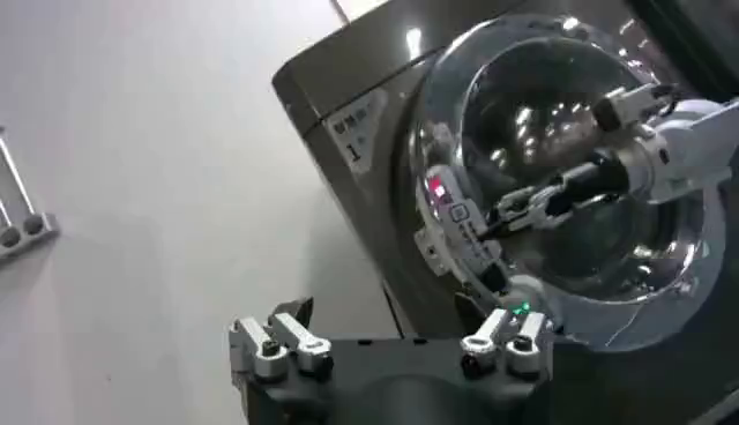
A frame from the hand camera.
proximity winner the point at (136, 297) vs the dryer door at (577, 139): dryer door at (577, 139)
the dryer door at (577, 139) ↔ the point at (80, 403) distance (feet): 6.0
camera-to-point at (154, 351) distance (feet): 4.7
